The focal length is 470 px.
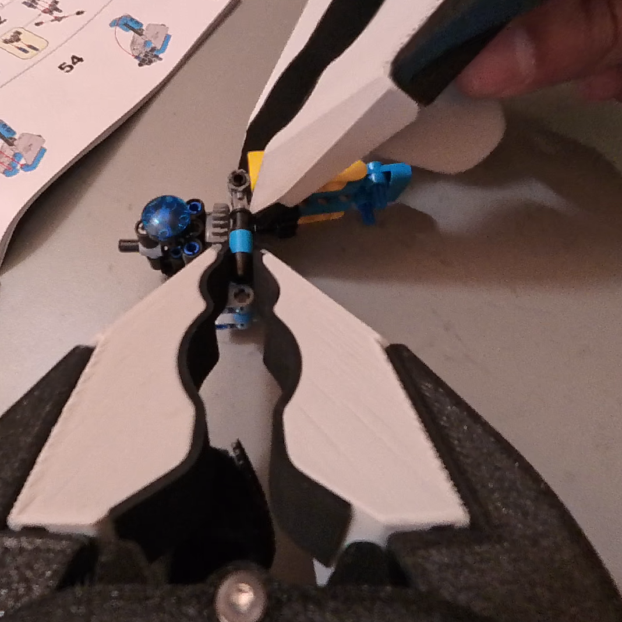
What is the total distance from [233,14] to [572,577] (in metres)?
0.26

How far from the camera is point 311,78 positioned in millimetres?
147

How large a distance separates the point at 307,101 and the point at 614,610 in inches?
4.69

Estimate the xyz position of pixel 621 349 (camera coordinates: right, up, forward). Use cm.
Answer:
(10.5, -1.4, 18.3)

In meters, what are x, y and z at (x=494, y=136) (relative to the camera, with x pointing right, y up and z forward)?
(0.051, 0.051, 0.145)

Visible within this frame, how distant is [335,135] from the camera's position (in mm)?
123

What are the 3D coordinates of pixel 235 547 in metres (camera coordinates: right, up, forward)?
(-0.026, -0.076, 0.151)

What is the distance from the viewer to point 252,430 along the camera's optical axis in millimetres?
164

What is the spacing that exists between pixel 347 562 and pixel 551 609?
0.077ft

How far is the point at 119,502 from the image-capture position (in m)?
0.06

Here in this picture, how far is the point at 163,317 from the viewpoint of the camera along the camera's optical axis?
0.10 meters

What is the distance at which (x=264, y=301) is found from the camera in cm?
12.3

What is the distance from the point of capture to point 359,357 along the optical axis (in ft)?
0.31

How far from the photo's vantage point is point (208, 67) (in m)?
0.22

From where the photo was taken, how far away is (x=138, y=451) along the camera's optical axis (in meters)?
0.07
